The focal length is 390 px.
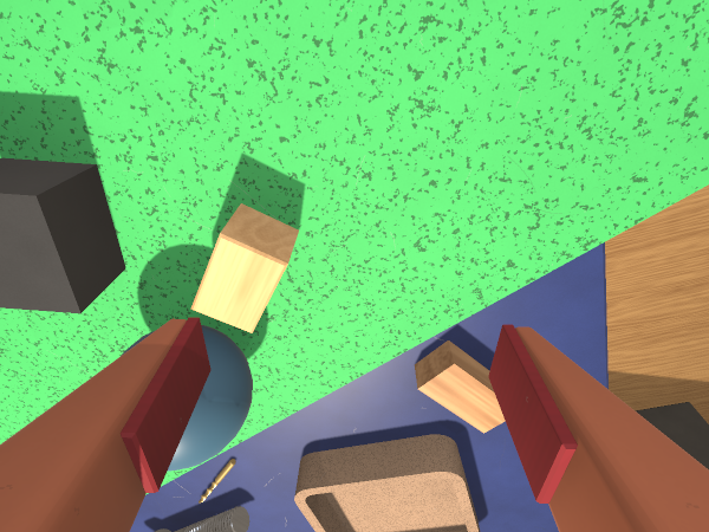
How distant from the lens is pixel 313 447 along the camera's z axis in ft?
0.91

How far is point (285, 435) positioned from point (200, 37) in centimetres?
23.9

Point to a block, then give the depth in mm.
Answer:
(40,235), 147 mm

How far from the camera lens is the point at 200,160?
167 millimetres

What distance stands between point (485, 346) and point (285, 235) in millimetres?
129

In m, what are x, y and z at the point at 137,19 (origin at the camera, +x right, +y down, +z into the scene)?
(-0.079, -0.090, 0.140)

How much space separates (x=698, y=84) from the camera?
14.7 centimetres

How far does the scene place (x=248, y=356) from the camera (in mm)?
229

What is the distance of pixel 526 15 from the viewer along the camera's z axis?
136 mm

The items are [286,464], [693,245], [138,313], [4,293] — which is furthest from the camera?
[693,245]

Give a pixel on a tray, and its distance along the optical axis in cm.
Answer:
(389, 504), 30.7 cm

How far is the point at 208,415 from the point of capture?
0.559ft

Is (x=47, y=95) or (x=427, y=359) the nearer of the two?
(x=47, y=95)

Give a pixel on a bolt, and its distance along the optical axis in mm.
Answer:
(206, 529), 307 mm

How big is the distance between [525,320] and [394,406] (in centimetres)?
9.8

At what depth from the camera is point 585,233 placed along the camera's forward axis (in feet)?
0.59

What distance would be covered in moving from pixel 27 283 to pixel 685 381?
189.3 cm

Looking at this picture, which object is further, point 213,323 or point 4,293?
point 213,323

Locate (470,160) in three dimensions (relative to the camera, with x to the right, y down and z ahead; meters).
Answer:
(0.049, -0.045, 0.164)

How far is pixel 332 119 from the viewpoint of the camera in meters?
0.16
